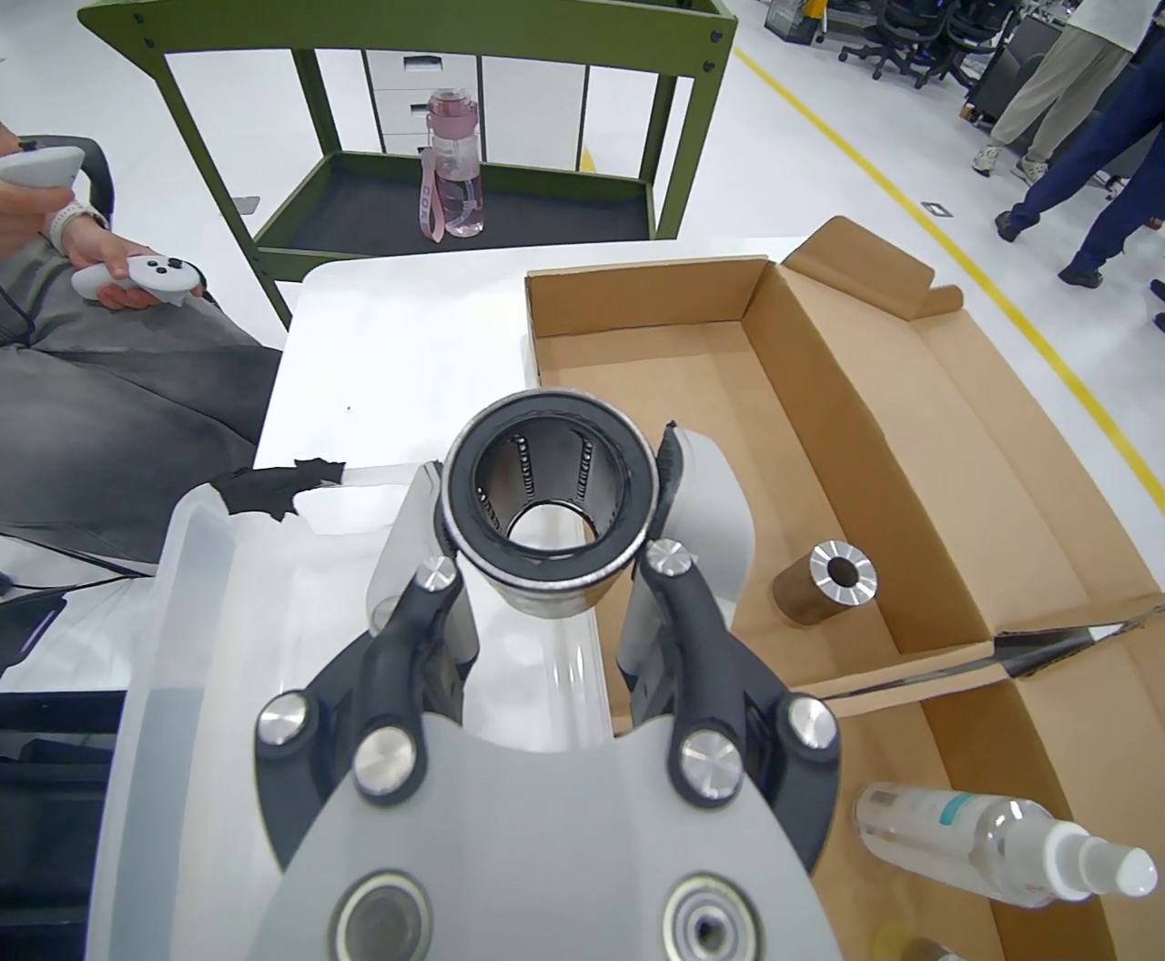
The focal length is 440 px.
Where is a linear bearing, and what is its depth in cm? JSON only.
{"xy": [545, 588], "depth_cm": 9.8}
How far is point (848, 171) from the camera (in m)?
1.86
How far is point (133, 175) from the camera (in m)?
1.61
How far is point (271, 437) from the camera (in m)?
0.34
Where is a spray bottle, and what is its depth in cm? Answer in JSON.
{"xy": [994, 842], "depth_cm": 14.1}
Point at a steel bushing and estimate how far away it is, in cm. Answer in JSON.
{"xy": [825, 584], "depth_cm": 23.7}
